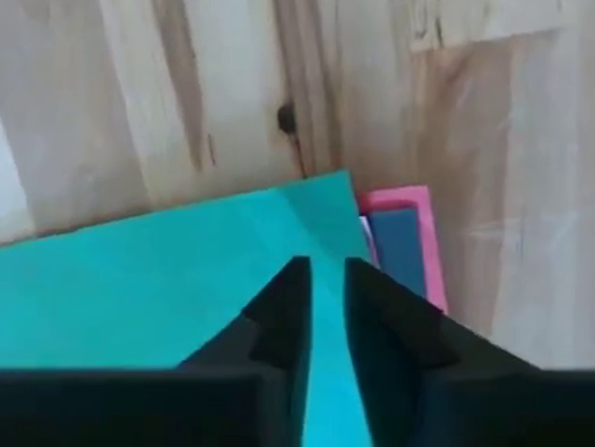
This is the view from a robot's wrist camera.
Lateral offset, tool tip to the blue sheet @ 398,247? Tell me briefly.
2.1cm to the right, more or less.
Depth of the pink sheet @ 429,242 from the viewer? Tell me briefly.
Around 13.3cm.
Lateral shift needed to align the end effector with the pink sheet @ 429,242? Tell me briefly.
I'd say 3.1cm to the right.
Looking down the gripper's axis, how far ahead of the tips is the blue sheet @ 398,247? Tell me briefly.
Something like 2.4cm.
